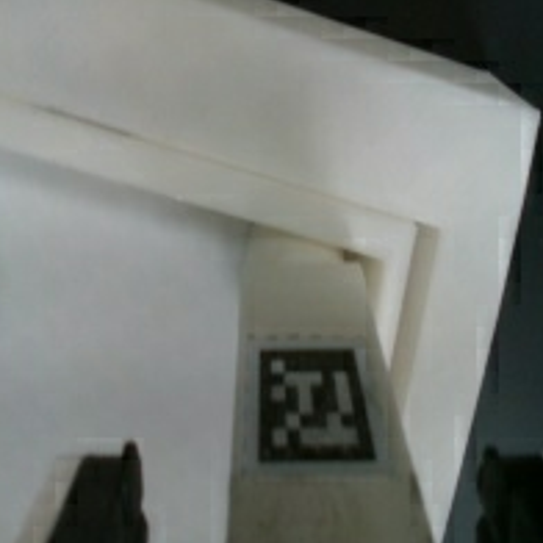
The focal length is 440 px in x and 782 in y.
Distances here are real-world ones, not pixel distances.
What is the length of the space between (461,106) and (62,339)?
0.407 feet

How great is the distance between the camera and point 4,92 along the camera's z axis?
9.9 cm

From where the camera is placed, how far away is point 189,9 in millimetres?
96

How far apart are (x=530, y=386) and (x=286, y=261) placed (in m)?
0.100

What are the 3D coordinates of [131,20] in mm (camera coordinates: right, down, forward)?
(-31, -31, 96)

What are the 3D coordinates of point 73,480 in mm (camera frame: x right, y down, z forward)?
(-34, 20, 77)

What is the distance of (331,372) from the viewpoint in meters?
0.085

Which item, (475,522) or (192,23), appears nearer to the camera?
(192,23)

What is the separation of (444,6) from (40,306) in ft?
0.434

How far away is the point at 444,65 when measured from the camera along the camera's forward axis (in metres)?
0.115

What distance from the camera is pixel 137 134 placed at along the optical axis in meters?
0.102

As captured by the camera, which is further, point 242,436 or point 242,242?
point 242,242

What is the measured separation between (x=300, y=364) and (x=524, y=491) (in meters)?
0.041

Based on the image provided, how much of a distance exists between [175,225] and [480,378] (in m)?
0.091

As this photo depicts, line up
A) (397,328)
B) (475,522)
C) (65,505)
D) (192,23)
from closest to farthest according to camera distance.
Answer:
1. (65,505)
2. (192,23)
3. (397,328)
4. (475,522)

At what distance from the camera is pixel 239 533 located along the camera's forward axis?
0.064 meters

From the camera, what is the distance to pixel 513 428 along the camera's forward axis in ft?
0.517

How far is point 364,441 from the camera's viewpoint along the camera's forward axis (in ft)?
0.244

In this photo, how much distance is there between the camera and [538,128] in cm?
13.1

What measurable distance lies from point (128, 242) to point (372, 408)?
0.282ft

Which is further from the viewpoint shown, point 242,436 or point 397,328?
point 397,328

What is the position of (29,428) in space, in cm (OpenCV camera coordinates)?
(-8.2, 3.0, 15.1)

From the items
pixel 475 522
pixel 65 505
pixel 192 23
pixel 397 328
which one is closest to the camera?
pixel 65 505
